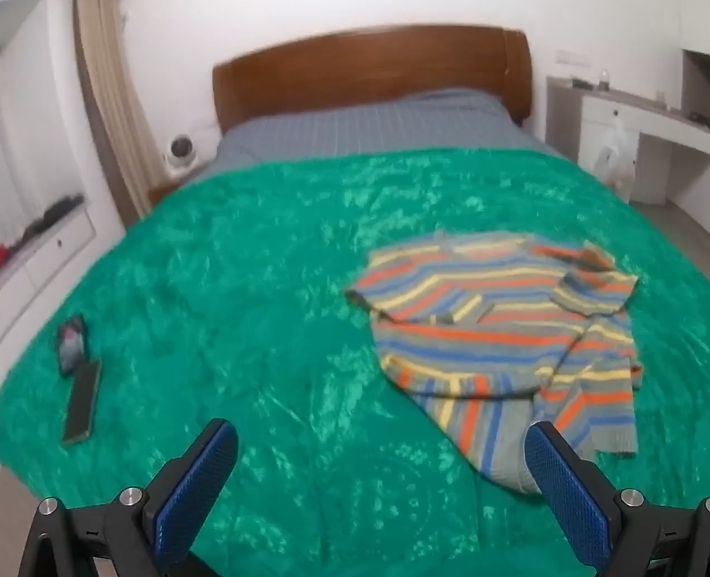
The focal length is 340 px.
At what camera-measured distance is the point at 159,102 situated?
1.754m

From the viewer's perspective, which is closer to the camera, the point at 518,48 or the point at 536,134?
the point at 518,48

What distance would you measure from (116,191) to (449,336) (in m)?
2.260

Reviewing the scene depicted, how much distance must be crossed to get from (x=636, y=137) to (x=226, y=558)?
2.129 meters

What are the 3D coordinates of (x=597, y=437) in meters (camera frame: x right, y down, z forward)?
(0.214, 0.127, 0.225)

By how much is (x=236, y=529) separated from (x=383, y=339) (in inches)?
10.25

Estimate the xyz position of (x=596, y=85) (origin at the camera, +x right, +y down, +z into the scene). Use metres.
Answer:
(1.222, -1.119, 1.225)

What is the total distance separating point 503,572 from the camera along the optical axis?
170 millimetres

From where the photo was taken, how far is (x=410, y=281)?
48.0cm

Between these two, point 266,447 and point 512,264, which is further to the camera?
point 512,264

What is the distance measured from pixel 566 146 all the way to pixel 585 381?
1.794m

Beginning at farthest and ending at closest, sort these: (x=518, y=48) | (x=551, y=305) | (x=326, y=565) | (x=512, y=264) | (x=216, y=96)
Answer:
(x=216, y=96) → (x=518, y=48) → (x=512, y=264) → (x=551, y=305) → (x=326, y=565)

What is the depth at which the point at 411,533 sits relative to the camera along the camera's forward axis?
0.704 ft

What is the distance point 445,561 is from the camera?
0.622 feet

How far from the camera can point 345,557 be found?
0.691 ft

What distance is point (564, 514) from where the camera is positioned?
6.7 cm

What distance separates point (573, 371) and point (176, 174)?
2.441 metres

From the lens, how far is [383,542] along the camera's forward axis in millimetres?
214

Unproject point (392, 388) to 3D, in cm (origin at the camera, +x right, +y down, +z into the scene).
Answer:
(3.8, 10.1, 33.5)

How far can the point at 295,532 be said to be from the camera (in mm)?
236

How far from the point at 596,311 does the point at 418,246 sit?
0.297m

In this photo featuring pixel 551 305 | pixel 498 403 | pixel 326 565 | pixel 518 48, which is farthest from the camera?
pixel 518 48

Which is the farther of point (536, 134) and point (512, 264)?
point (536, 134)
